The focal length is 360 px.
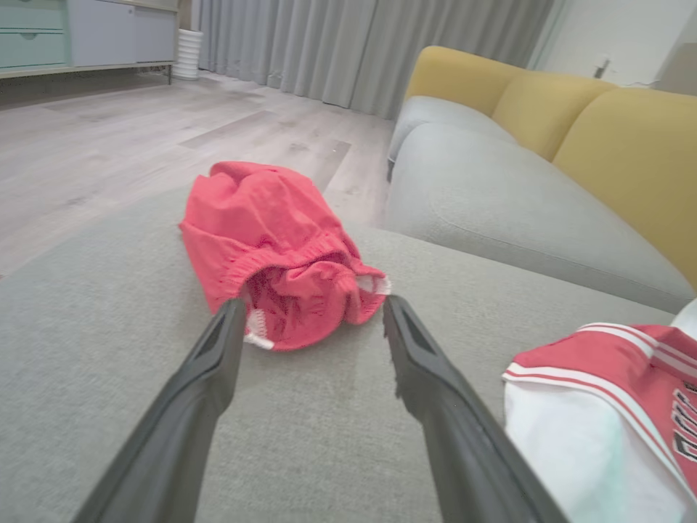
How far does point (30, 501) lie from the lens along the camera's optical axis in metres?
0.139

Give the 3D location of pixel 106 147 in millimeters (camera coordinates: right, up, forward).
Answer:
(-997, 476, 1376)

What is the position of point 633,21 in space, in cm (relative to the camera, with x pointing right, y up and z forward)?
(143.0, 120.7, 188.0)

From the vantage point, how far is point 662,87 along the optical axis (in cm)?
154.2

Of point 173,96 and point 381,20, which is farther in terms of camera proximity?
point 381,20

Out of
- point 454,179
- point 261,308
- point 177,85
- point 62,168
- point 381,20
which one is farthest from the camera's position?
point 381,20

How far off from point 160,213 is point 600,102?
5.273 feet

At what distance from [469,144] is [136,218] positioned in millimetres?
1107

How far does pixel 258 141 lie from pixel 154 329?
6.199ft

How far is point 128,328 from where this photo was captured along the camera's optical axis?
229mm

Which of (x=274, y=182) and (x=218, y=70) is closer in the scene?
(x=274, y=182)

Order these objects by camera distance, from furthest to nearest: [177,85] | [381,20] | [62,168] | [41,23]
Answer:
1. [381,20]
2. [177,85]
3. [41,23]
4. [62,168]

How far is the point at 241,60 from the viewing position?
11.584ft

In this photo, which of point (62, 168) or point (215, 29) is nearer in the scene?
point (62, 168)

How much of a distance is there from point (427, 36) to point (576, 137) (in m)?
2.402

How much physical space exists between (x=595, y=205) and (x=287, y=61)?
3362 millimetres

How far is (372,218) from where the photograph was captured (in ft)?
4.784

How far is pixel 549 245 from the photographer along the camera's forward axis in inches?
26.59

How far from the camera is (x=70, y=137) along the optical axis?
4.481 feet

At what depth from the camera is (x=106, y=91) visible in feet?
6.808

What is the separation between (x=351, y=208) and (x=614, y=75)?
1580 mm

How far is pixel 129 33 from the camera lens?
203.9 centimetres

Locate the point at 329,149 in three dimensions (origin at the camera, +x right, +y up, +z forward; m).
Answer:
(-0.114, 0.672, 2.157)
